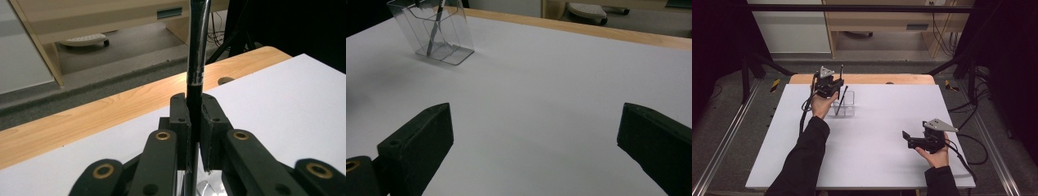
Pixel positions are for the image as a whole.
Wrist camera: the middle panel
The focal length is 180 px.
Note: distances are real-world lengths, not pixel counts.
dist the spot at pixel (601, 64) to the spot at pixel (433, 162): 30.8 cm
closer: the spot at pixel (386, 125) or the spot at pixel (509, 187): the spot at pixel (509, 187)
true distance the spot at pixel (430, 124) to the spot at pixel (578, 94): 22.8 cm
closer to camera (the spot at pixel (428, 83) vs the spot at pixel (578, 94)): the spot at pixel (578, 94)
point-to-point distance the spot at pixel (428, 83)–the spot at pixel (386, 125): 9.0 cm
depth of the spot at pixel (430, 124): 7.4 cm
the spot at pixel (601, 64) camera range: 30.8 cm
